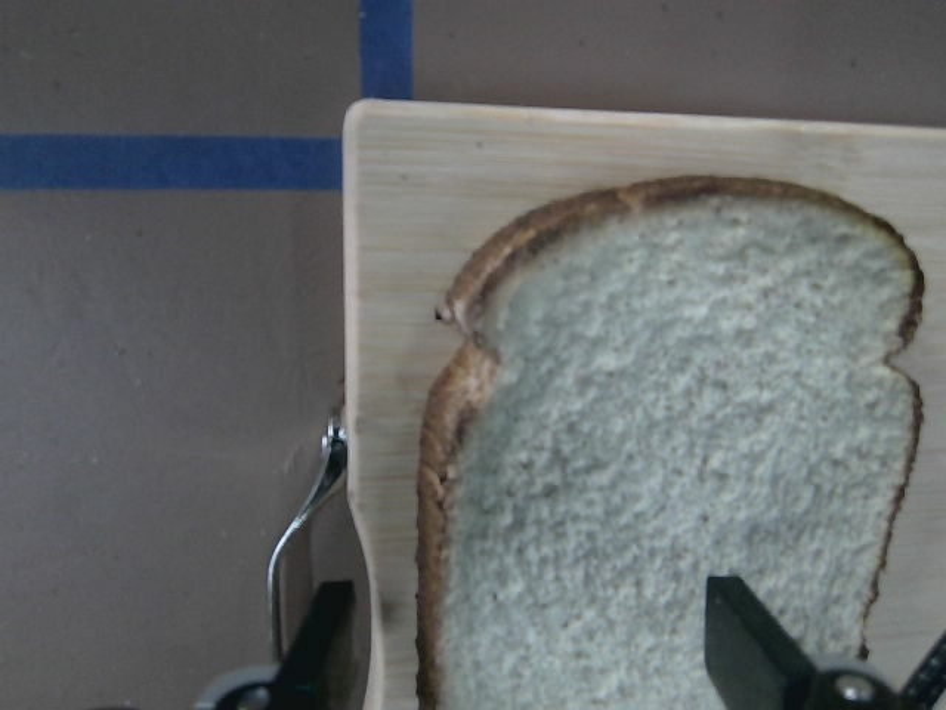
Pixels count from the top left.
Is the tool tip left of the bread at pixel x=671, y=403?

Yes

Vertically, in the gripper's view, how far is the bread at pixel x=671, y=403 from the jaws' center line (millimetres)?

Up 51 millimetres

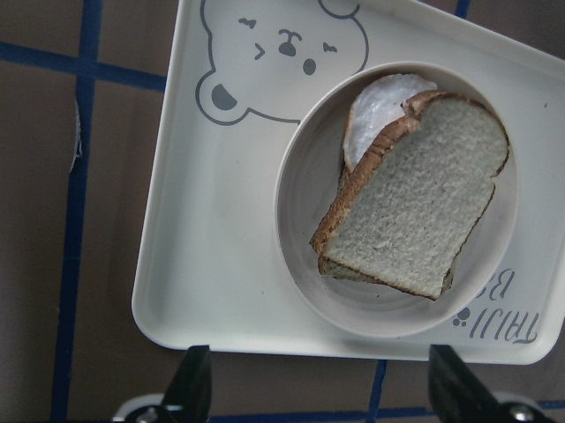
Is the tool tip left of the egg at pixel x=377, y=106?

Yes

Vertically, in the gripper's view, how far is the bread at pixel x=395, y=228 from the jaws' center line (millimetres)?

Up 37 millimetres

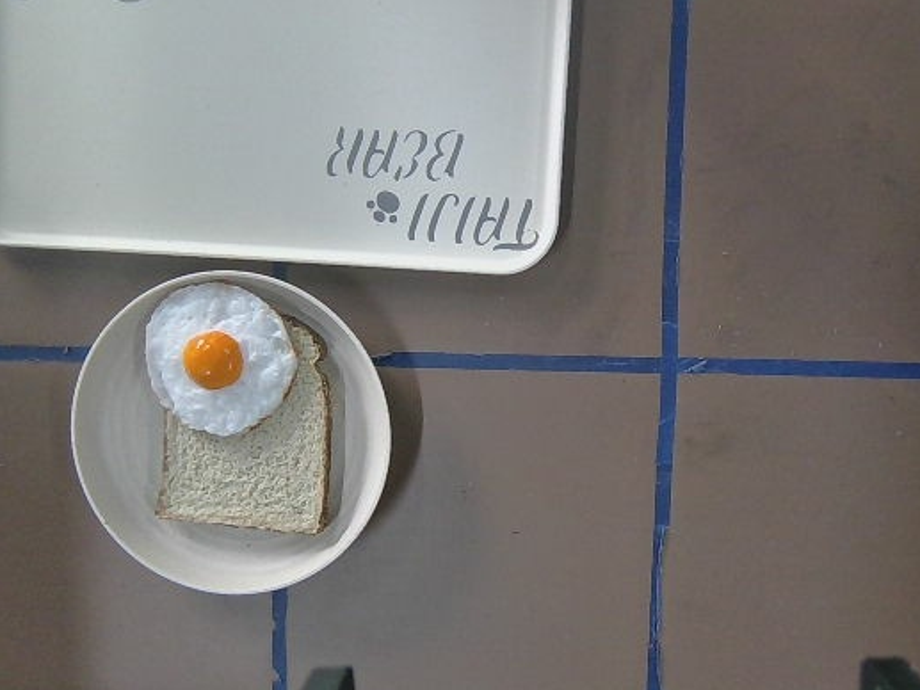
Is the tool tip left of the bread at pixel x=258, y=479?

No

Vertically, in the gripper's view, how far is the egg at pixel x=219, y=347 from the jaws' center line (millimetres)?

Up 48 millimetres

